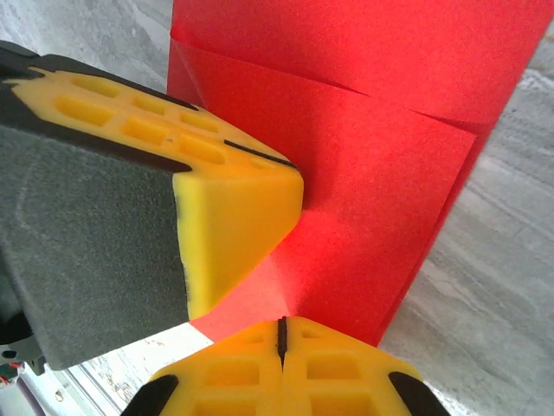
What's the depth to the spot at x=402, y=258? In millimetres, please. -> Looking through the camera, the spot at x=402, y=258 is about 83 mm away.
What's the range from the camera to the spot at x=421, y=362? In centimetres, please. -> From the viewpoint of this photo, the spot at x=421, y=362 is 8.8 cm away.
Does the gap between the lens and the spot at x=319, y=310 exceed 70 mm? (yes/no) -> yes
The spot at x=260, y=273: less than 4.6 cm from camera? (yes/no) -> no
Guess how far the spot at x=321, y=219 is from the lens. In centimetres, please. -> The camera sees the spot at x=321, y=219 at a depth of 9.2 cm.
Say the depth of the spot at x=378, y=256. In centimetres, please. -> Along the camera's viewing axis, the spot at x=378, y=256 is 8.6 cm out.
